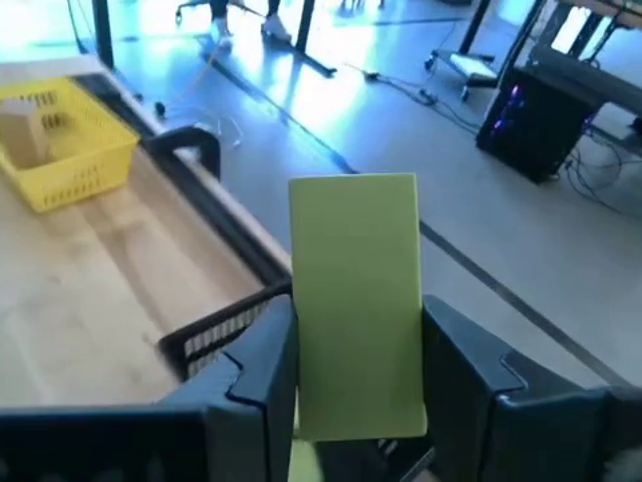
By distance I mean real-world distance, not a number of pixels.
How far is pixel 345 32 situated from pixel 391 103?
4.034ft

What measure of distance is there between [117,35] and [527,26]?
106.72 inches

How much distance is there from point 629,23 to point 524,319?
195.6 centimetres

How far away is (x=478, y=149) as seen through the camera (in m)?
2.797

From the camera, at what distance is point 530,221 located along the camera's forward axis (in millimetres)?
2296

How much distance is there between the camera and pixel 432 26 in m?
4.541

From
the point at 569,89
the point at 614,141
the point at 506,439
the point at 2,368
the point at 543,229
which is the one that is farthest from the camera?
the point at 614,141

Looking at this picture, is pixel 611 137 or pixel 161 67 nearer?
pixel 161 67

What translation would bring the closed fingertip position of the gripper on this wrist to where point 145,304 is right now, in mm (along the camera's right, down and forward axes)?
(-153, 33, 244)

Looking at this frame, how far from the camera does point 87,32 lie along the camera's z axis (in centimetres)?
261.1

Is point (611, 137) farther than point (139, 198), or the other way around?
point (611, 137)

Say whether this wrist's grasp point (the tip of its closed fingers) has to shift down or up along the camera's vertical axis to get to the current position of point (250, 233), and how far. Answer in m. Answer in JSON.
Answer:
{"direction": "up", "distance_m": 0.026}

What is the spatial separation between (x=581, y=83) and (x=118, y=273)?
119.07 inches

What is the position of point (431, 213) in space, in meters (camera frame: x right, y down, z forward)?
(0.538, -0.133, 2.136)

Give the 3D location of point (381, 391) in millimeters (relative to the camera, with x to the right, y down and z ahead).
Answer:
(14, 35, 102)

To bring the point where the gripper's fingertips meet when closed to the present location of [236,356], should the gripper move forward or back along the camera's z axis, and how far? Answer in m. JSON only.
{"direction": "back", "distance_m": 0.036}

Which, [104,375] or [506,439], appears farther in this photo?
[104,375]

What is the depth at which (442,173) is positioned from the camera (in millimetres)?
2453

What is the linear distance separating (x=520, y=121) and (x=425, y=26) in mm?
2354

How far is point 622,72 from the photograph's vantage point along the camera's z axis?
294.5 centimetres

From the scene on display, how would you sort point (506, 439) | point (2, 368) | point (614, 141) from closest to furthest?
point (506, 439) < point (2, 368) < point (614, 141)

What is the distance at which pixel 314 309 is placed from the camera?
0.102 meters

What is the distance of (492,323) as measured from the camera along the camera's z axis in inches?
66.45

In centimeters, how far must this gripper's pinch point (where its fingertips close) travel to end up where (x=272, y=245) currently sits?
31.6

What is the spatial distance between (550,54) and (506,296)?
180.4 centimetres

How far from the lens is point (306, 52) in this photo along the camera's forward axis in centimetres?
329.9

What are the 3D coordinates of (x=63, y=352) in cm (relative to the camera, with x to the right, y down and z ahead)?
(-18.7, 8.1, 30.8)
